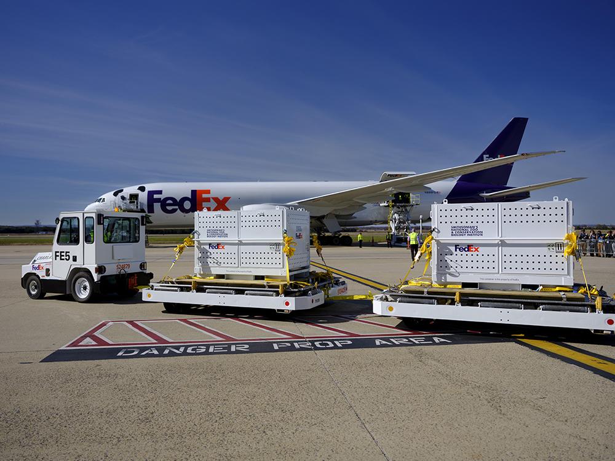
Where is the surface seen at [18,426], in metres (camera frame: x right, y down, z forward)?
(-2.77, 1.87, 4.24)

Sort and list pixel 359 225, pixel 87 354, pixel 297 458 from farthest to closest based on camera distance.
1. pixel 359 225
2. pixel 87 354
3. pixel 297 458

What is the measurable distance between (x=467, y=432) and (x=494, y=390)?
1233 mm

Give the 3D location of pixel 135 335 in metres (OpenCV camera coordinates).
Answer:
(-3.04, 1.85, 7.84)

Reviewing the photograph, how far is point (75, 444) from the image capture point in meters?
3.88

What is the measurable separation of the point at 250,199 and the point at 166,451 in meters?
30.9

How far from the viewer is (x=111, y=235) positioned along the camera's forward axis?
11.6 m

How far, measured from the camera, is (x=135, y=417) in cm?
442

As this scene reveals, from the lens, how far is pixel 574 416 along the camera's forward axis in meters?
4.35

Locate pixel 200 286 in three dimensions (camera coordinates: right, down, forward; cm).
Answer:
(-233, 123, 968)

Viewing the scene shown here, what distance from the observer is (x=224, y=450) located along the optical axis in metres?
3.78

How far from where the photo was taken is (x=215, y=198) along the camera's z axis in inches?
1321

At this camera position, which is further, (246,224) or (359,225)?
(359,225)

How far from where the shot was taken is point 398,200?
35.6 m

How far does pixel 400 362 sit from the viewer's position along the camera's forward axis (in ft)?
20.2

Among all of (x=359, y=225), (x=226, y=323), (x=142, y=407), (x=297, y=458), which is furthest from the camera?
(x=359, y=225)

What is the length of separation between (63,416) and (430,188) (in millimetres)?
34659

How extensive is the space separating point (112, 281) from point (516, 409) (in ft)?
32.9

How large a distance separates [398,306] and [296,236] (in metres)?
3.01

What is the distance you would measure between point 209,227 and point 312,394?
19.3 ft

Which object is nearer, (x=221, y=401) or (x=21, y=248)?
(x=221, y=401)

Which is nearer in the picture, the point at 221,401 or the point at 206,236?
the point at 221,401

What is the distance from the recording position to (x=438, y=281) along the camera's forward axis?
8.36m
